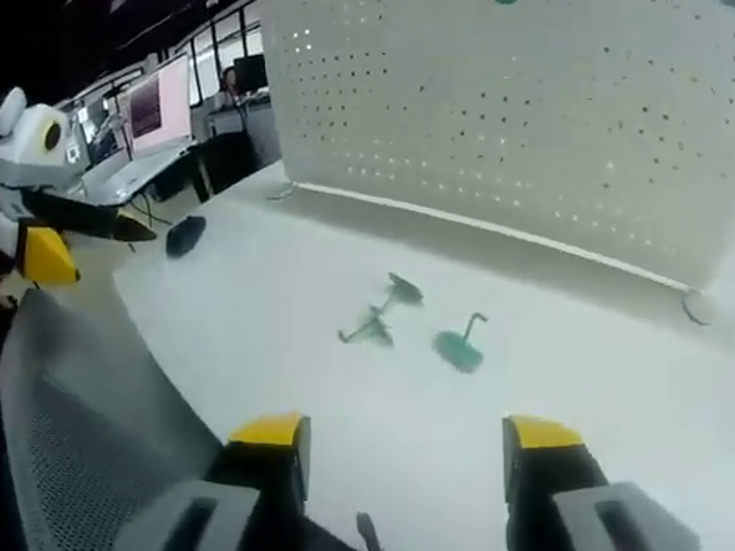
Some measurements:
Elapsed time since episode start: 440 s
Estimate depth: the surface at (609, 47). Report lengths in cm. A rough figure will do. Write numbers in words.
Seventeen centimetres.

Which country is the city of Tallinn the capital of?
Tallinn is the capital of Estonia.

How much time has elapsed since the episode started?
440 s have elapsed since the episode started.

How far does the white perforated pegboard at (604, 103) lie from the point of view of this shot in cm? A rough figure will do. Write numbers in words.
Twenty-one centimetres.

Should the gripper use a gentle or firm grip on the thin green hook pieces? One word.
Gentle

The surface at (557, 330) vs the surface at (226, 95): is the first one farther from the camera? (Y/N)
N.

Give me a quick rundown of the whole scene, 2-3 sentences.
A white table holds a few small green hook-like pieces, with a pale perforated board standing along its far side. Two gripper fingers with yellow tips reach in from the bottom edge, and another white, black and yellow device is at the left. Behind it is an office-like room with a screen and a person in the distance.

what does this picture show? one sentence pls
It's a gripper's view of a white tabletop with small green hook-like parts in front of an upright perforated board.

